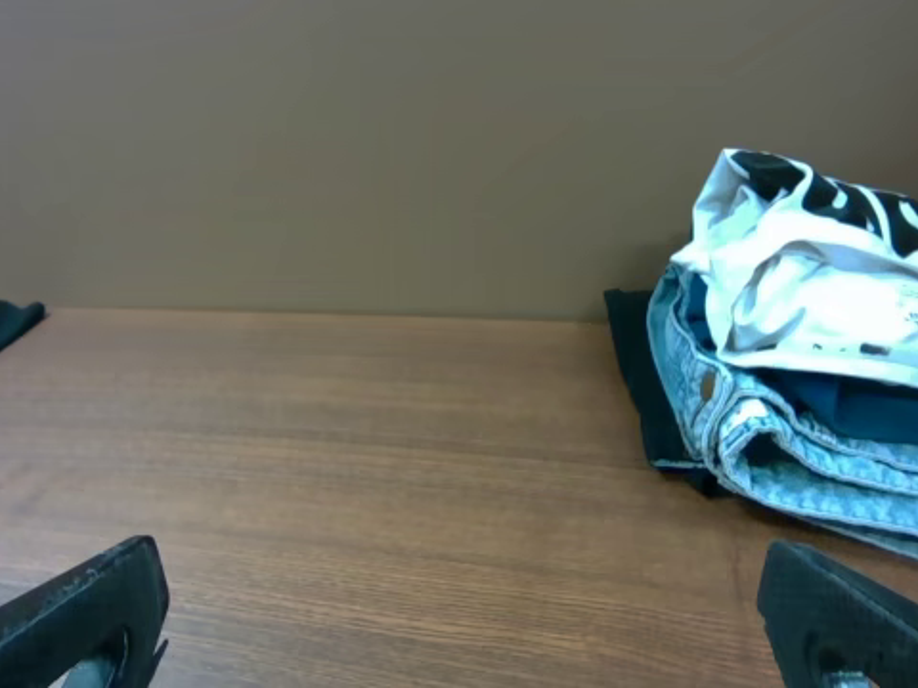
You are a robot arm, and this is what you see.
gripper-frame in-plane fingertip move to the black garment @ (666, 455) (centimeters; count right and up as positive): 12.2, -16.2
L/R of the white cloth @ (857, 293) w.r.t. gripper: right
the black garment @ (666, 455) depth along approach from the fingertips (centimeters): 26.4
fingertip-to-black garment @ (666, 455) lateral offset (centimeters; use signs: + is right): 12.2
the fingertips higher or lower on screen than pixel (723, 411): lower
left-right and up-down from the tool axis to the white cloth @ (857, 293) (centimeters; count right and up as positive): 21.2, -4.7
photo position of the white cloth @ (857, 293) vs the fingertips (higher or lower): higher
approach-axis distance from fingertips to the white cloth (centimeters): 25.5
